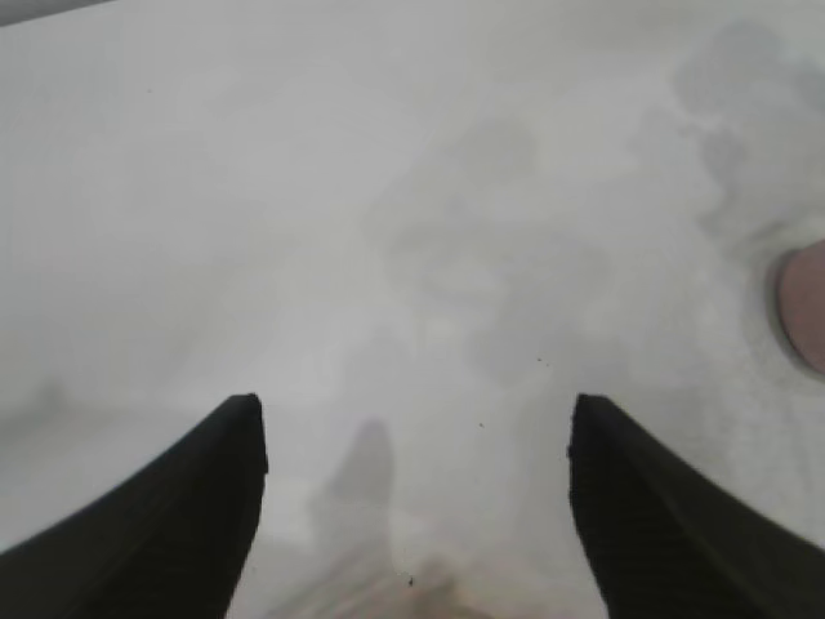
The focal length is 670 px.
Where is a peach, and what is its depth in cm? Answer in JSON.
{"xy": [806, 306], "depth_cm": 29.6}
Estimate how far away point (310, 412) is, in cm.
24.2
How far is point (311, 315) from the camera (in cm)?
25.4
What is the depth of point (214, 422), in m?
0.107
